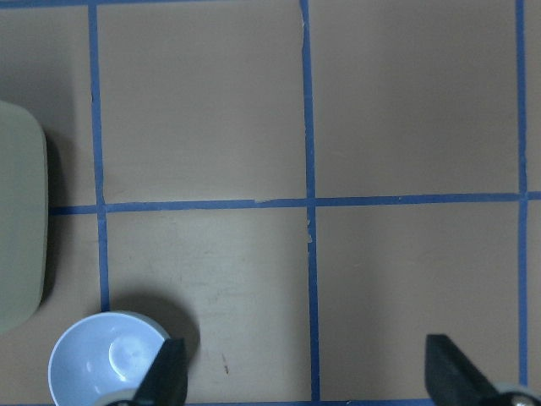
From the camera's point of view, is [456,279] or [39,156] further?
[456,279]

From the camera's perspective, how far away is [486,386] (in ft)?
0.362

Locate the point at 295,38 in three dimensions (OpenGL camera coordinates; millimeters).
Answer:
(23, 168, -396)

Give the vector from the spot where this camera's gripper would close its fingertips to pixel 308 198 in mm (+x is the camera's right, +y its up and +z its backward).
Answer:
(25, 64, -250)

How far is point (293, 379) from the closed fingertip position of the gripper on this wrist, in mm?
302

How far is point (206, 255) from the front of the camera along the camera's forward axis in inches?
16.45

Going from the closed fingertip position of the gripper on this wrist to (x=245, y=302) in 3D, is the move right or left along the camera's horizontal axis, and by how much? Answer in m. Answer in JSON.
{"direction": "left", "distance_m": 0.042}

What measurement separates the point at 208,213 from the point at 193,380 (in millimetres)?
187

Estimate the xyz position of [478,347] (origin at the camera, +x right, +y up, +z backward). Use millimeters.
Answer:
(222, -154, -422)

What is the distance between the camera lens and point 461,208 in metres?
0.409

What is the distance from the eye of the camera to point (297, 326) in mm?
423

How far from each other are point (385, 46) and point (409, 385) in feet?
1.185

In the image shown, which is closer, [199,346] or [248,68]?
[248,68]

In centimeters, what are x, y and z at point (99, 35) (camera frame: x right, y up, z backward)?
(-17.7, 17.3, -40.0)

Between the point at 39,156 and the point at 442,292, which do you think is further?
the point at 442,292

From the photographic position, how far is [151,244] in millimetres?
418

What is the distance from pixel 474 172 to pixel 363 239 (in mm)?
133

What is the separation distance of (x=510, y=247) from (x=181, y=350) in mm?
391

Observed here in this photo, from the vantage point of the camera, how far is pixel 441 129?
40.2cm

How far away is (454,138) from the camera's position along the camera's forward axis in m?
0.402

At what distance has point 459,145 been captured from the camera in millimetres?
403

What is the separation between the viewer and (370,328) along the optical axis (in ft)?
1.385

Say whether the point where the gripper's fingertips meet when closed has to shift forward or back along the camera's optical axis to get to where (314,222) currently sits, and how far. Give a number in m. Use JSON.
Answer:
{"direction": "forward", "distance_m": 0.252}

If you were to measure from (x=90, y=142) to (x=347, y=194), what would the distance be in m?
0.275

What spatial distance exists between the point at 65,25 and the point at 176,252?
0.259 meters
